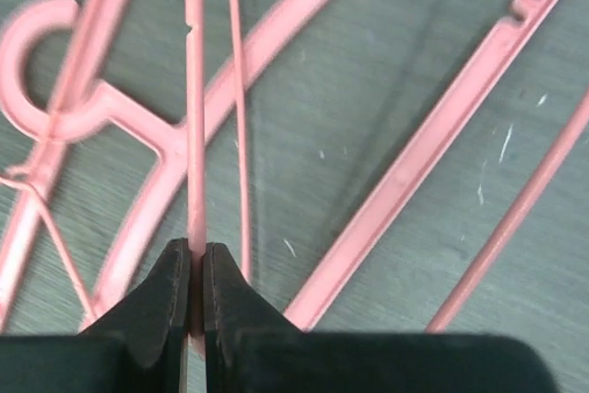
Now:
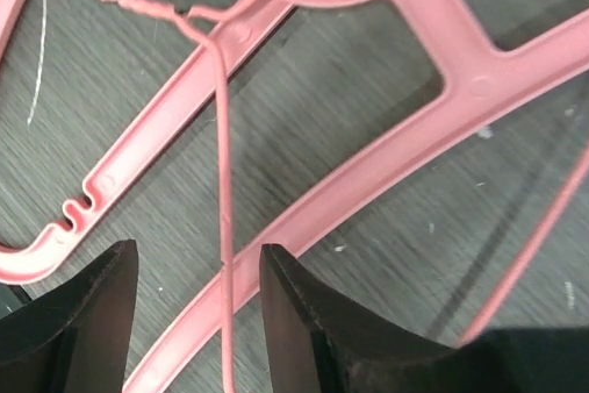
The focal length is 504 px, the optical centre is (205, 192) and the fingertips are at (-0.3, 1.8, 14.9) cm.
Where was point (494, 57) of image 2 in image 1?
[176, 131]
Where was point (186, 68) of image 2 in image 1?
[21, 203]
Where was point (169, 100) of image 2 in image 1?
[19, 228]
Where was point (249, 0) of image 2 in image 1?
[40, 152]
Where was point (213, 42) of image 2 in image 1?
[29, 185]
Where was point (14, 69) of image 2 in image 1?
out of view
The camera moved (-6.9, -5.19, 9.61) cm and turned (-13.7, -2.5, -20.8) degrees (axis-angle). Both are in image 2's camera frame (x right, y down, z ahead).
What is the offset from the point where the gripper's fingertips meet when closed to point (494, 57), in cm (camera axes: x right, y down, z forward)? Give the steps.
In image 1: (176, 131)
Lens distortion: small
With the camera's turn undone = (176, 131) rotated by (13.7, 2.5, 20.8) degrees = (244, 3)
Parallax in x = 244 - 494 = -250 px
Pixels from centre = 244 - 205 = 39 px
Depth = (focal length * move right - pixels from centre * move ahead) / parallax = (504 * (-6.9) - 39 * 9.61) / (-250) = (-3477.6 - 374.79) / (-250) = -3852.39 / (-250) = 15.4 cm
Right of the camera = (x - centre x) * depth / focal length = (494 - 205) * 15.4 / 504 = 8.8 cm
Down from the camera = (y - centre y) * depth / focal length = (57 - 192) * 15.4 / 504 = -4.1 cm
Offset = (right, down, depth) - fingertips = (8.8, -4.1, 15.4) - (-0.3, 1.8, 14.9) = (9.1, -5.9, 0.5) cm
Between the fingers? no
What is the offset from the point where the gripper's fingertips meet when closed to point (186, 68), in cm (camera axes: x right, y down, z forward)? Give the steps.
In image 1: (21, 203)
Lens distortion: small
With the camera's turn undone = (21, 203) rotated by (13.7, 2.5, 20.8) degrees = (69, 19)
Parallax in x = 69 - 186 = -117 px
Pixels from centre = 69 - 205 = -136 px
Depth = (focal length * move right - pixels from centre * move ahead) / parallax = (504 * (-6.9) - (-136) * 9.61) / (-117) = (-3477.6 - (-1306.96)) / (-117) = -2170.64 / (-117) = 18.6 cm
Right of the camera = (x - centre x) * depth / focal length = (186 - 205) * 18.6 / 504 = -0.7 cm
Down from the camera = (y - centre y) * depth / focal length = (68 - 192) * 18.6 / 504 = -4.6 cm
Offset = (right, down, depth) - fingertips = (-0.7, -4.6, 18.6) - (-0.3, 1.8, 14.9) = (-0.4, -6.4, 3.7) cm
Between the fingers? no
